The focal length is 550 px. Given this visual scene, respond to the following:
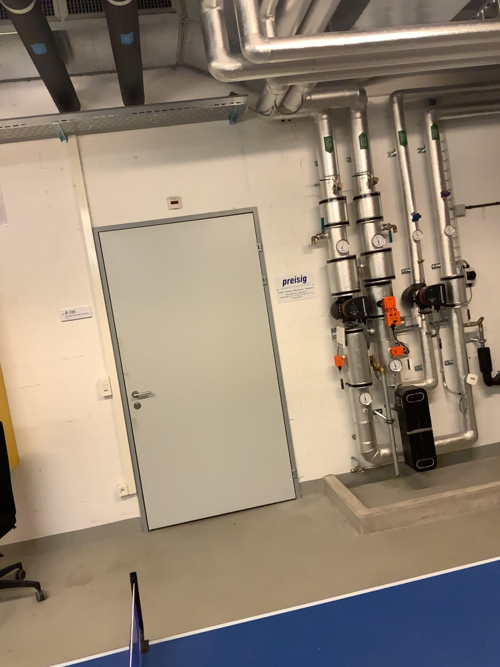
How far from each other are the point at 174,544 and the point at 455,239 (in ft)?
10.2

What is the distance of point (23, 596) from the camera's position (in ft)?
11.0

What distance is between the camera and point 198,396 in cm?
411

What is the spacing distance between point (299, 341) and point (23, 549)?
2.48m

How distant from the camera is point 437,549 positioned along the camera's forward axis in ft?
10.3

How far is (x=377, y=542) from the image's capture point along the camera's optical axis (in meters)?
3.35

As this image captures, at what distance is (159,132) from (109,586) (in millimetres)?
3052

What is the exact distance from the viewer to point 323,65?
9.13ft

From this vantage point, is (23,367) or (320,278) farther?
(320,278)

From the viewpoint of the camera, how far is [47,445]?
395 cm

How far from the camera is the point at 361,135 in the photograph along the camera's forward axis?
4.23 metres

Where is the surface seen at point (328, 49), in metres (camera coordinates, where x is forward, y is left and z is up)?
(2.63, -0.38, 1.31)

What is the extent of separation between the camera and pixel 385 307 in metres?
4.03

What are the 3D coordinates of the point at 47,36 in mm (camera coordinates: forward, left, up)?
(2771, 1011, 1449)

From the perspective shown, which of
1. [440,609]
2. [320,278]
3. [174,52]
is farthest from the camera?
[320,278]

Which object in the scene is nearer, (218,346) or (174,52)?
(174,52)

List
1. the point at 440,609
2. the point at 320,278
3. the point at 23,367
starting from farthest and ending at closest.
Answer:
the point at 320,278 > the point at 23,367 > the point at 440,609

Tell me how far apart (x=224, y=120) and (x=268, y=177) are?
0.55 meters

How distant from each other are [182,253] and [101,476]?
68.5 inches

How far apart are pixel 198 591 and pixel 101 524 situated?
1278 mm

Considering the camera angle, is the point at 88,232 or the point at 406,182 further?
the point at 406,182

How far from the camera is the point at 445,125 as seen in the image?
4359 millimetres

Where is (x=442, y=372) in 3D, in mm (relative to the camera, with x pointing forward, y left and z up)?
(4375, -1532, -366)
